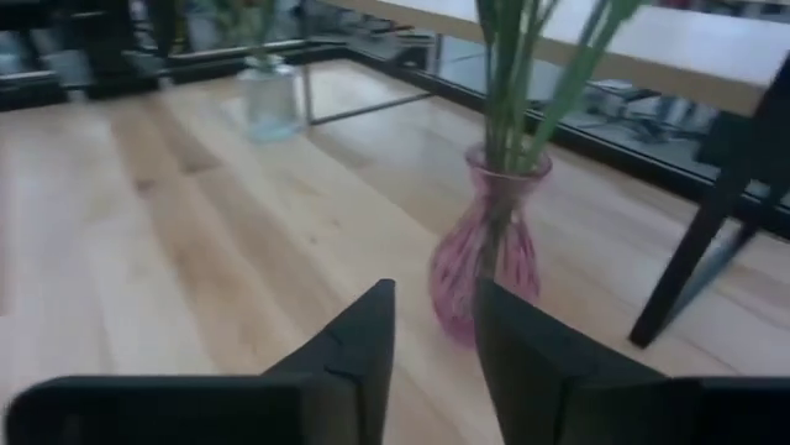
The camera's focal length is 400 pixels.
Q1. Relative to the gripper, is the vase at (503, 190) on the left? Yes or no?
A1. No

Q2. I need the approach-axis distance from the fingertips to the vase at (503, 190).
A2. Roughly 2.9 inches

